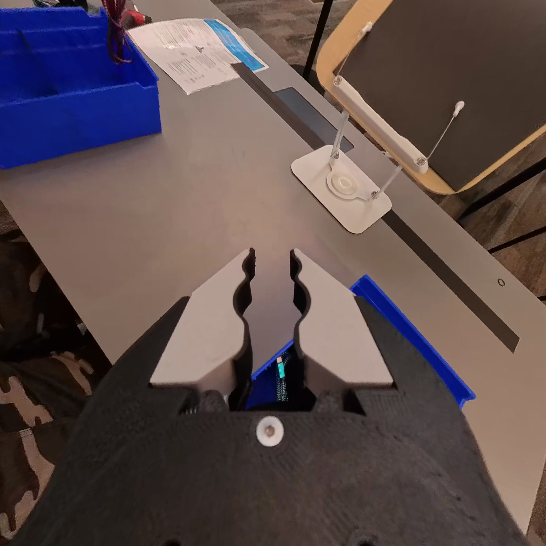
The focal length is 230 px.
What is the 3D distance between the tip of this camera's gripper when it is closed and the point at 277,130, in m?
0.532

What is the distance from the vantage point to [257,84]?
0.617 m

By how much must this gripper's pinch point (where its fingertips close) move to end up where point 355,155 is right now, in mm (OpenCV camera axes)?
(216, -294, 447)

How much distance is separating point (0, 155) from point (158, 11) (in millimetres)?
642

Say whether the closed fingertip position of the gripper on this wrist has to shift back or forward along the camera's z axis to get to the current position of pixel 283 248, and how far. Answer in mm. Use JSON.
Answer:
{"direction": "forward", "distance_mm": 291}

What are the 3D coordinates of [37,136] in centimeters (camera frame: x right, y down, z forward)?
(-36.7, -21.2, 35.6)

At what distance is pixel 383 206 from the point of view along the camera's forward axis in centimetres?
54.5

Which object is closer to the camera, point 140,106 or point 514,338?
point 140,106

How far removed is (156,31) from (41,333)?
0.745 meters

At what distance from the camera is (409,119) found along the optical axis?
357 mm

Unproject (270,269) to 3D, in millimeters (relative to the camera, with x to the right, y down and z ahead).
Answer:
(-5, -6, 420)

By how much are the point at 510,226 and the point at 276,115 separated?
224.4 cm

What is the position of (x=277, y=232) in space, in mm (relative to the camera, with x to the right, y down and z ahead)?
(9, -80, 454)

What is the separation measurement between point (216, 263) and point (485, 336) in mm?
562

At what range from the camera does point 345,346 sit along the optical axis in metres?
0.073

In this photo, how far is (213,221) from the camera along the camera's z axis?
1.412 ft

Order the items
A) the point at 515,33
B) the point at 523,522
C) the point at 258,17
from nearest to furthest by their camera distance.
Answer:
the point at 515,33 → the point at 523,522 → the point at 258,17

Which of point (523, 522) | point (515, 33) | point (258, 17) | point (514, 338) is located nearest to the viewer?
point (515, 33)

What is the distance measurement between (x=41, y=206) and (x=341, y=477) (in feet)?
1.714

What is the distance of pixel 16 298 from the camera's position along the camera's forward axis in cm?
36.4

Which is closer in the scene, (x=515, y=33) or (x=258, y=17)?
(x=515, y=33)

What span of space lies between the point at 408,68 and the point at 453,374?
45.2 cm

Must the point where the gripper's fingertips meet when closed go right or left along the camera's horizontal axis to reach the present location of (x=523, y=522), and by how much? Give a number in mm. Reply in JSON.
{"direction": "right", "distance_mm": 387}

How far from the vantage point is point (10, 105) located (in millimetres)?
306

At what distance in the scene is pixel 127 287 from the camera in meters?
0.351

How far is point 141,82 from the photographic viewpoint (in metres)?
0.434

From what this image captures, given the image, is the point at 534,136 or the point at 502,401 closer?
the point at 534,136
